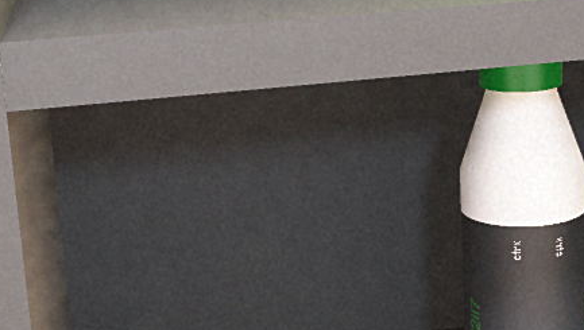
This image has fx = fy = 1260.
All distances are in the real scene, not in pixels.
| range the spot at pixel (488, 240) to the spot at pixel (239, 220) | 5 inches |
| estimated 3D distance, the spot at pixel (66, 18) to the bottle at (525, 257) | 8 inches |
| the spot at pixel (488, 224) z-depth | 18 inches |
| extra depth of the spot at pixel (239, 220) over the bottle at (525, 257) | 4 inches |
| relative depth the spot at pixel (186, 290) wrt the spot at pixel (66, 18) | 9 inches |
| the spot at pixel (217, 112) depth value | 21 inches |
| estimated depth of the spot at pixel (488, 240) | 18 inches |
